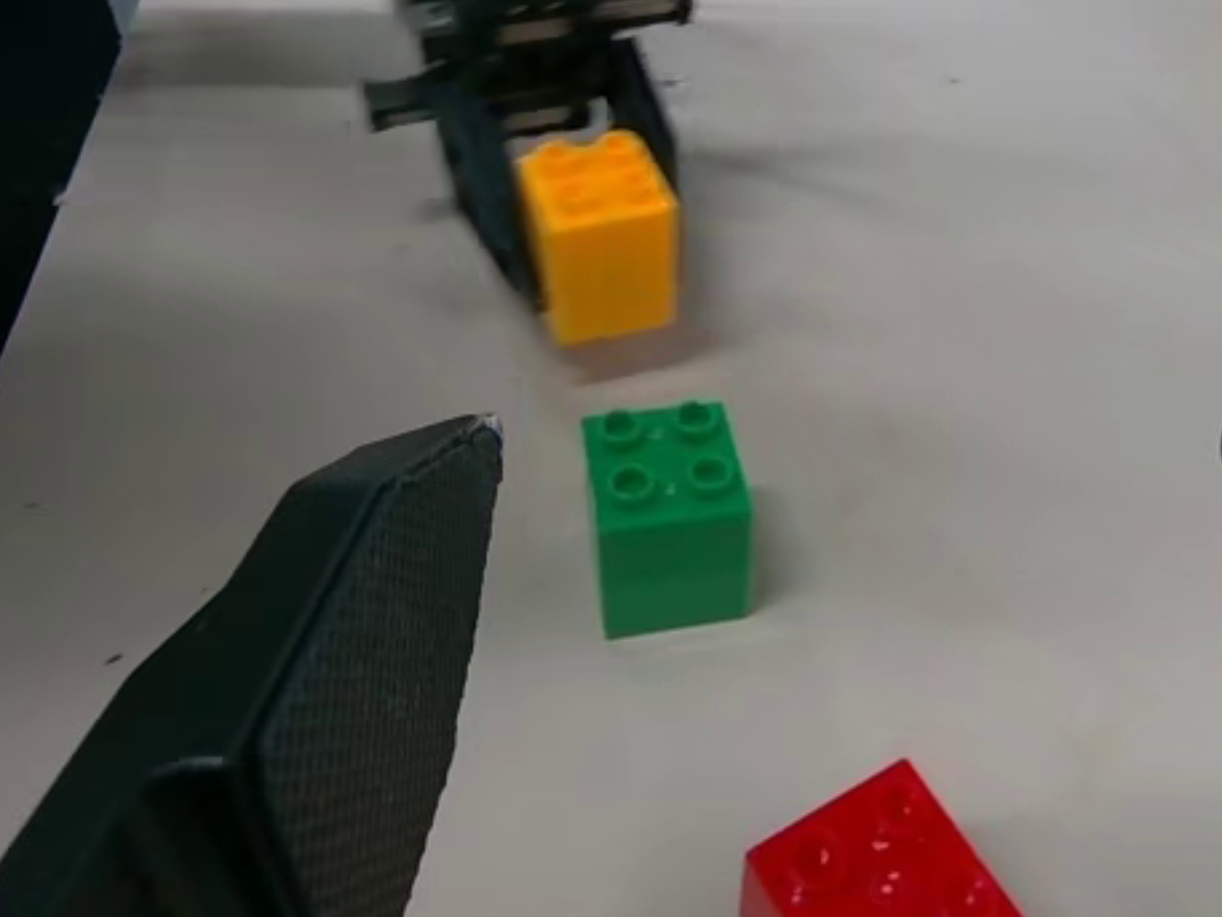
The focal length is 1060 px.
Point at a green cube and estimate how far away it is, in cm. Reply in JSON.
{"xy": [675, 506], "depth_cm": 19.6}
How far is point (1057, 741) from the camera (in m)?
0.201
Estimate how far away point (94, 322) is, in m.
0.274
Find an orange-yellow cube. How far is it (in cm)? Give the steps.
Location: (597, 199)
Endpoints: (589, 144), (625, 333)
Span in pixels = sqrt((625 - 589)^2 + (333 - 144)^2) = 192 px
True span ≈ 4.9 cm
Distance = focal length * true span / span in pixels = 1060 * 4.9 / 192 = 27.1 cm
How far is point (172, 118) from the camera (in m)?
0.352
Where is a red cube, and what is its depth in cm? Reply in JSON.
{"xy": [870, 883], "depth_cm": 14.6}
